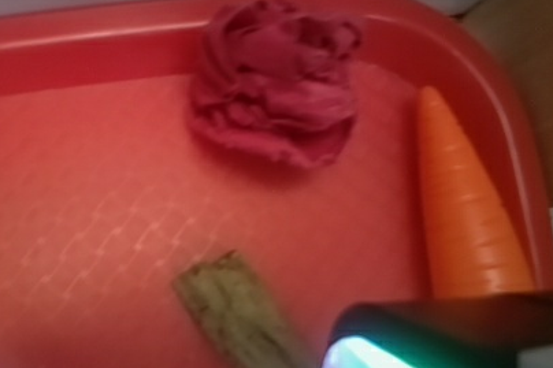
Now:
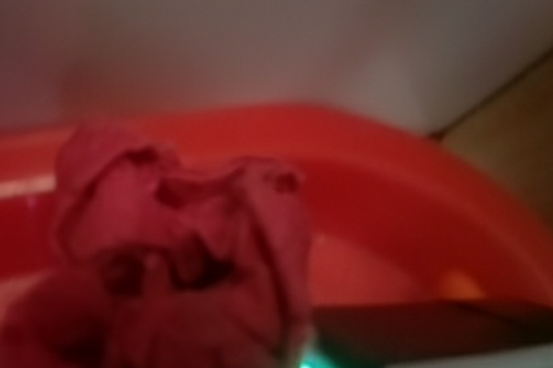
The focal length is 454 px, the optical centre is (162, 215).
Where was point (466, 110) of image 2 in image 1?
[475, 0]
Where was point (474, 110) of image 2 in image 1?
[481, 0]
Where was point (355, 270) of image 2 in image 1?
[392, 85]
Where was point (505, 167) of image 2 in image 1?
[493, 36]
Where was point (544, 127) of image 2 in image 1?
[515, 12]
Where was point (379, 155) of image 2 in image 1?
[411, 17]
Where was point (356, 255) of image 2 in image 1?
[394, 77]
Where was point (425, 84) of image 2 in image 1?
out of view
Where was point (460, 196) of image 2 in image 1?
[453, 43]
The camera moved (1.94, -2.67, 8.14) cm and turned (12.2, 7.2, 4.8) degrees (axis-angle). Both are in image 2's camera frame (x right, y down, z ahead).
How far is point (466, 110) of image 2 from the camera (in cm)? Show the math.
In image 1: (475, 0)
Lens distortion: too large to triangulate
Depth by eye ≈ 9.2 cm
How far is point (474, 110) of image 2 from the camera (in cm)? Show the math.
In image 1: (481, 0)
Lens distortion: too large to triangulate
Depth by eye ≈ 9.3 cm
